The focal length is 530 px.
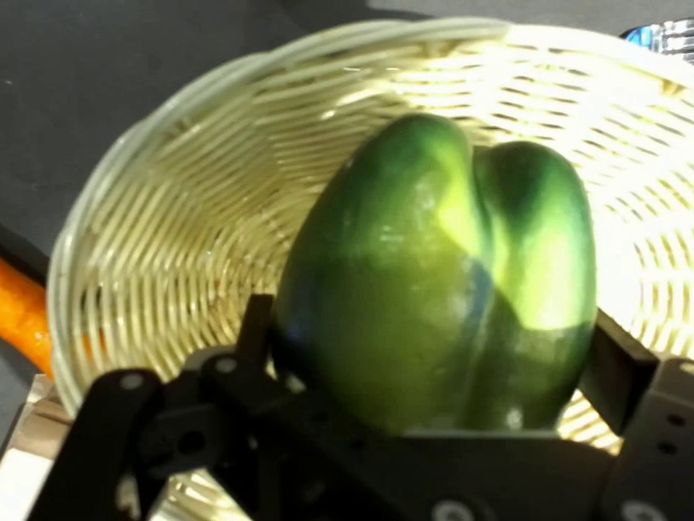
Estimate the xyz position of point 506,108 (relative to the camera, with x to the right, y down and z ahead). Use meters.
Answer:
(0.049, -0.046, 0.165)

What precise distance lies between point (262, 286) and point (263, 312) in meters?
0.083

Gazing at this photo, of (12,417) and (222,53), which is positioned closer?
(222,53)

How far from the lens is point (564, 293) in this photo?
11.9 centimetres

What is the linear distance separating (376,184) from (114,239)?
0.258 feet

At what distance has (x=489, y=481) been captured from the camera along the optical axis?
8.6 centimetres

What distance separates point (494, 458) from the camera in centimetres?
9.2

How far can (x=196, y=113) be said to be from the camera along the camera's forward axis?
0.438 ft

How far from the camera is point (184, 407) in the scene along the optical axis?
10.7 cm

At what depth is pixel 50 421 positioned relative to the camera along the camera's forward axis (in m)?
0.248

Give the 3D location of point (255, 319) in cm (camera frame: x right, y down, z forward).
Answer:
(-2.4, 1.5, 13.7)

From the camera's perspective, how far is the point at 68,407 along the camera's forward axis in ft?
0.482

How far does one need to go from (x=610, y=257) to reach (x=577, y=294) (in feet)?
0.338

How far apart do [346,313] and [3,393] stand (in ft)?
0.726

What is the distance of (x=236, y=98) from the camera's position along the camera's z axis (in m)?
0.136

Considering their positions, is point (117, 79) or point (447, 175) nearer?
point (447, 175)

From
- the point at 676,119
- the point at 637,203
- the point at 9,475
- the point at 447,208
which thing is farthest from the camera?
the point at 9,475

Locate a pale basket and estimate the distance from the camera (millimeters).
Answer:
(168, 217), 165 millimeters
